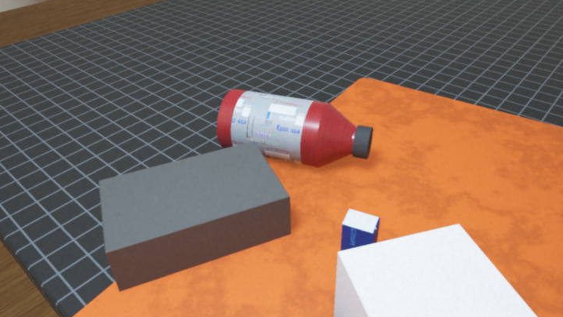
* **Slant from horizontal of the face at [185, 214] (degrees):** 0
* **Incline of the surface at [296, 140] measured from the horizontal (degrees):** 71
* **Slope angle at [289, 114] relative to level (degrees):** 30
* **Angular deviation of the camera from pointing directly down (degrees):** 53
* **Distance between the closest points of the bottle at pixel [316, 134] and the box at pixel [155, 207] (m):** 0.011
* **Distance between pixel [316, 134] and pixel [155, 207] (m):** 0.148
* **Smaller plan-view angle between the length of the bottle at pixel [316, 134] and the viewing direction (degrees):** 69
